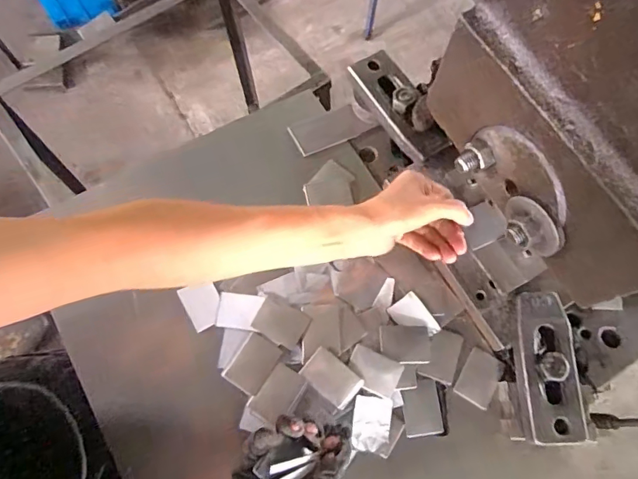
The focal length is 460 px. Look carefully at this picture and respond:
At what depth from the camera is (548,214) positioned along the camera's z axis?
25.0 centimetres

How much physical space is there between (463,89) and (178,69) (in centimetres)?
144.4

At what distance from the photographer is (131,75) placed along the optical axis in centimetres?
149.7

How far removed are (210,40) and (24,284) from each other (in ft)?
4.86

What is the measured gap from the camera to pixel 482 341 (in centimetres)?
43.9

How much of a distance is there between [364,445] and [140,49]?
1.50m

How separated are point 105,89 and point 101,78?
35 millimetres

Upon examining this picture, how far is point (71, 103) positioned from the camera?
1.44 meters

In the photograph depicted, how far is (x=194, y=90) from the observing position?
4.985 ft

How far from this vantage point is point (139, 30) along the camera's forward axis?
60.14 inches

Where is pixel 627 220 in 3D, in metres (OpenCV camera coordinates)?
(0.145, -0.009, 0.210)

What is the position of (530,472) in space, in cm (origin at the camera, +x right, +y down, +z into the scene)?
(57.4, 63.3, 120.6)

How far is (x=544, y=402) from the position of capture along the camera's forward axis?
385mm

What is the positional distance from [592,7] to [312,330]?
1.081ft

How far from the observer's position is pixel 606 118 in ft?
0.66

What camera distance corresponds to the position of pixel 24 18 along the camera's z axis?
171.4 centimetres

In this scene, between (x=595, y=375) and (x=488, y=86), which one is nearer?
(x=488, y=86)

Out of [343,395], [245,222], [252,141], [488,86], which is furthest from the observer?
[252,141]

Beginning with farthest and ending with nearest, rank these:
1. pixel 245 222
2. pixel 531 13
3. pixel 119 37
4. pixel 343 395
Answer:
pixel 119 37, pixel 343 395, pixel 245 222, pixel 531 13

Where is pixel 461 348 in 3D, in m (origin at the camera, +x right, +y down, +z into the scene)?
(0.139, 0.107, 0.441)

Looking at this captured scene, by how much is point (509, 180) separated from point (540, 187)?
2.3 cm

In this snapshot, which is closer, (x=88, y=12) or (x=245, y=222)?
(x=245, y=222)
